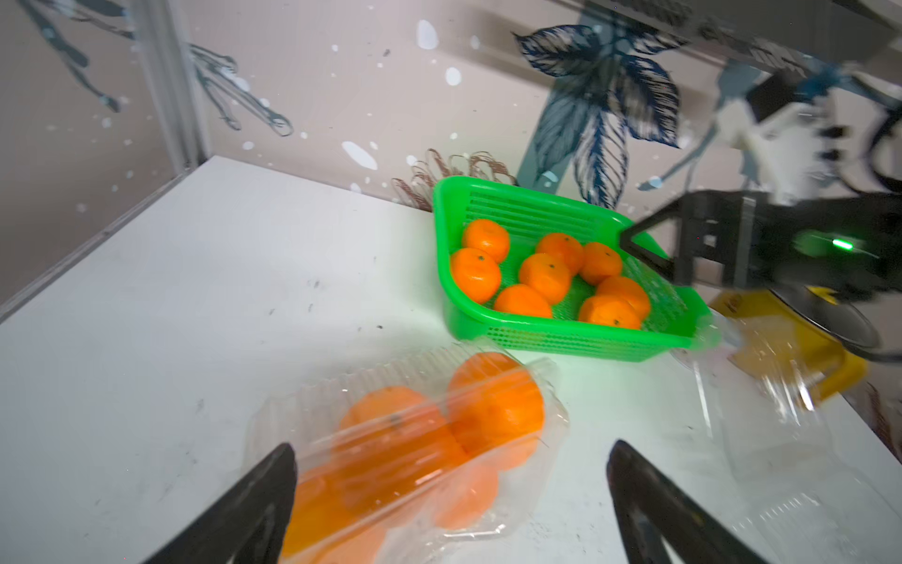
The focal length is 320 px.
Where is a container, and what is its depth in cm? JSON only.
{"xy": [392, 498], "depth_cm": 15.1}
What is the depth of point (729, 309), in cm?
52.1
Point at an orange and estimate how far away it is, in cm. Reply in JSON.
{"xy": [474, 269], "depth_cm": 41.1}
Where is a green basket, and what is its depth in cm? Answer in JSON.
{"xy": [533, 214], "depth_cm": 53.6}
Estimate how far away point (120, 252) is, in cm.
35.7
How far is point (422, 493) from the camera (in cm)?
16.1
